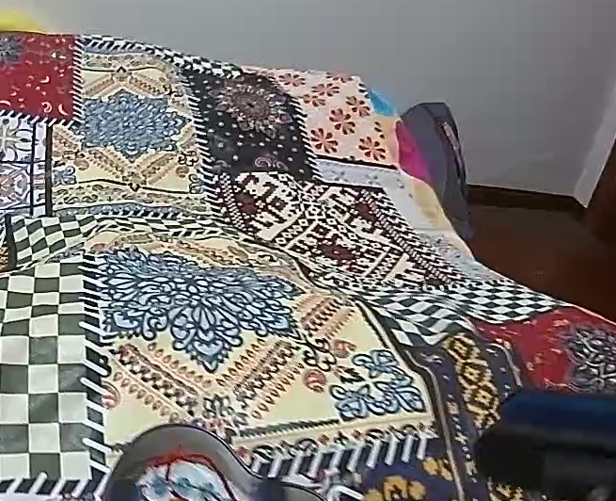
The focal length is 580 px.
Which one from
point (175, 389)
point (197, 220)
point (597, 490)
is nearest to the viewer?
point (597, 490)

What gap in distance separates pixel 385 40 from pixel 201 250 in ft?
4.481

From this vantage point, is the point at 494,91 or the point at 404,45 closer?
the point at 404,45

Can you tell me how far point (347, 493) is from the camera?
25.9 cm

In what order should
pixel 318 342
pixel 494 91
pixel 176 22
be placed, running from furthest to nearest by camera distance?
pixel 494 91 → pixel 176 22 → pixel 318 342

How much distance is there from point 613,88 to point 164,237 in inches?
85.19

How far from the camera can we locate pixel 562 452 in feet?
0.481

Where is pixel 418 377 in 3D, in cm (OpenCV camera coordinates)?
(6.2, 6.8, 31.1)

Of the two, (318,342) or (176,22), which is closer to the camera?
(318,342)

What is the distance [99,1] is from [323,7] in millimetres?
585

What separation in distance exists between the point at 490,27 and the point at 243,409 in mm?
1741

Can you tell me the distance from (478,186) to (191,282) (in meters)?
1.880

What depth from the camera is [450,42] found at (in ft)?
5.497

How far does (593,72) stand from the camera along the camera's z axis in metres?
1.925

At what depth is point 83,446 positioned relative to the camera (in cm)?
24.1

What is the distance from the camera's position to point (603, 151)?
208.7 centimetres

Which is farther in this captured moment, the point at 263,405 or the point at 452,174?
the point at 452,174

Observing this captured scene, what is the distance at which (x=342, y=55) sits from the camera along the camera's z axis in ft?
5.204

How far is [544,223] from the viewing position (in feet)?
7.016

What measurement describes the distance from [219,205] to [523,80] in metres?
1.601

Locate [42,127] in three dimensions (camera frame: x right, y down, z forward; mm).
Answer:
(-285, -145, 584)

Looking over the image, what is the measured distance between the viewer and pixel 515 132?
1968 millimetres

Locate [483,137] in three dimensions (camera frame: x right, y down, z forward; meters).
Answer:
(0.617, -0.405, 1.933)
